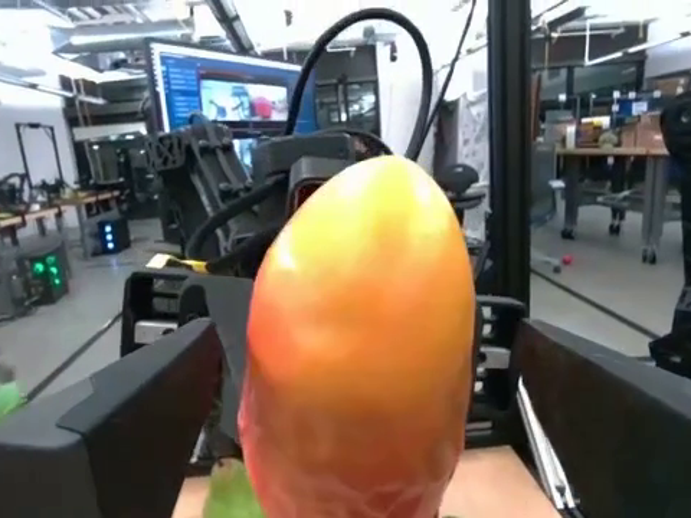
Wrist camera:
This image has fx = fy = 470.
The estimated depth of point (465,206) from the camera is 485.8 centimetres.
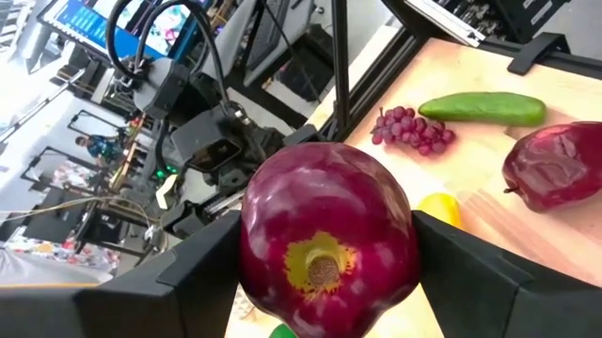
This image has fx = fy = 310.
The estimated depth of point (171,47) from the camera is 122.0 centimetres.
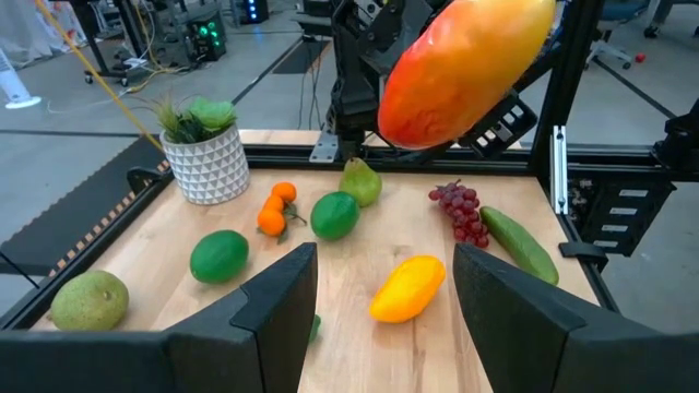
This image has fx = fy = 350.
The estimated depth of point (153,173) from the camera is 68.5 centimetres.
